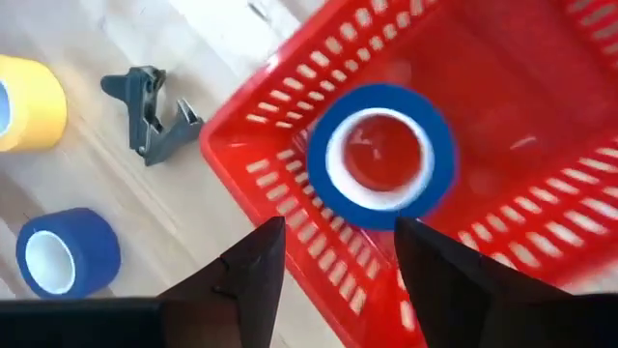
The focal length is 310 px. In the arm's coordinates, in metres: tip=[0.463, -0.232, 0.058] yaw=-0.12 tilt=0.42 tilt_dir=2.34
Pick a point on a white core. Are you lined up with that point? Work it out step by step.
White core: at (380, 159)
Spot straight below the gripper: (355, 215)
Gap right in the image ≈ 0.006 m
Gap up in the image ≈ 0.022 m
Image right, in the arm's axes = (cos(yaw), sin(yaw)) = (cos(-0.12), sin(-0.12)) = (0.993, -0.120)
Image up, in the arm's axes = (-sin(yaw), cos(yaw)) = (0.120, 0.993)
Move = gap right · image right + gap up · image up = 0.006 · (0.993, -0.120) + 0.022 · (0.120, 0.993) = (0.009, 0.021) m
New position = tip + move = (0.463, -0.232) + (0.009, 0.021) = (0.472, -0.211) m
Length of the move = √(0.009² + 0.021²) = 0.023 m
Lined up (within 0.02 m)? 0.023 ≥ 0.02, so no
